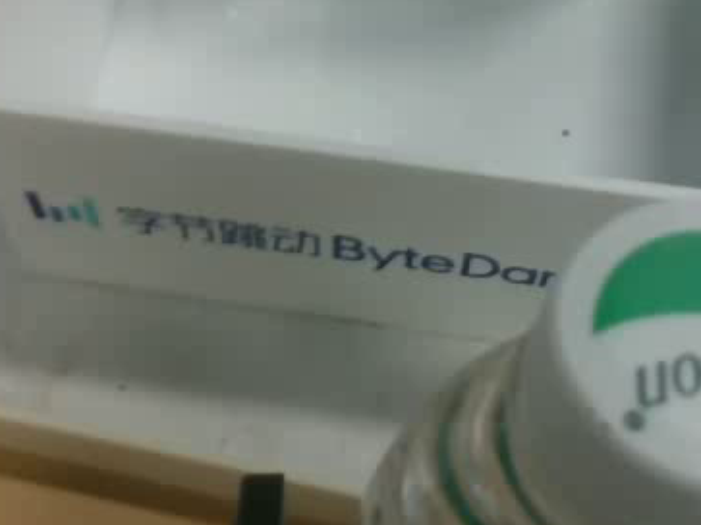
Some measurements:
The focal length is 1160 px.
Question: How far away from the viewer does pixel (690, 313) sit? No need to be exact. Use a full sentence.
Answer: The distance from the camera to pixel (690, 313) comes out to 0.12 m.

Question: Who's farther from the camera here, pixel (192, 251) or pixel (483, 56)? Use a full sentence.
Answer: Given pixel (192, 251) and pixel (483, 56), the farther one from the lens is pixel (483, 56).

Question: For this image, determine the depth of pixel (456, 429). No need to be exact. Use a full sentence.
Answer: From where the picture was taken, pixel (456, 429) is about 0.15 m away.

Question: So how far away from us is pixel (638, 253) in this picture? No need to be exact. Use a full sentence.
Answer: The depth of pixel (638, 253) is 0.12 m.

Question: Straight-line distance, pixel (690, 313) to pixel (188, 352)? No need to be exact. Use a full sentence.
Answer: Pixel (690, 313) and pixel (188, 352) sit about 0.21 m from each other.

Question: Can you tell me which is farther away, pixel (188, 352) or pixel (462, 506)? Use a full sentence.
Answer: Comparing pixel (188, 352) with pixel (462, 506), the object at greater depth is pixel (188, 352).

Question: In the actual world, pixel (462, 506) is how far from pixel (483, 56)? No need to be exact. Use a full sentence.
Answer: Between pixel (462, 506) and pixel (483, 56), the distance is 0.24 m.

